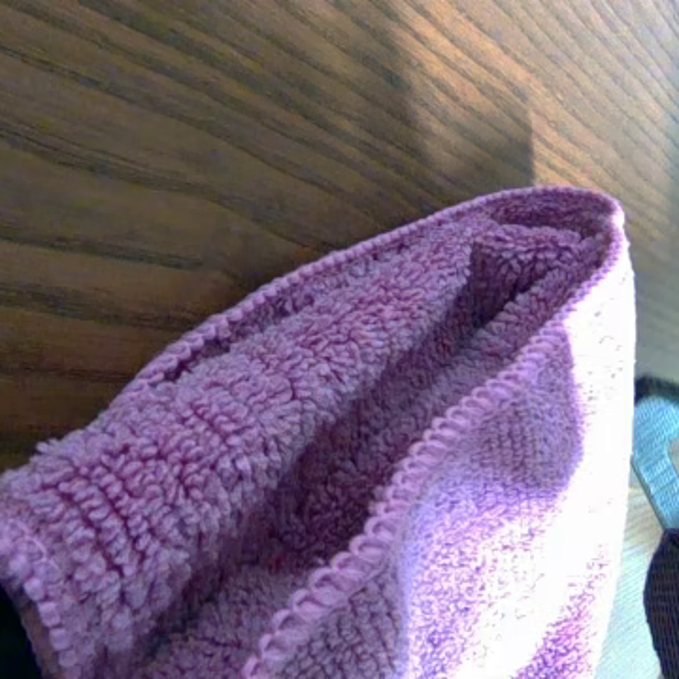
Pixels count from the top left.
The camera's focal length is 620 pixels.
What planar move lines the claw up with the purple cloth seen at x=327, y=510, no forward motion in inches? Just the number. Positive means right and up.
[-0.1, 0.2]
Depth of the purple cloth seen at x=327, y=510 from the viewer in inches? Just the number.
3.9
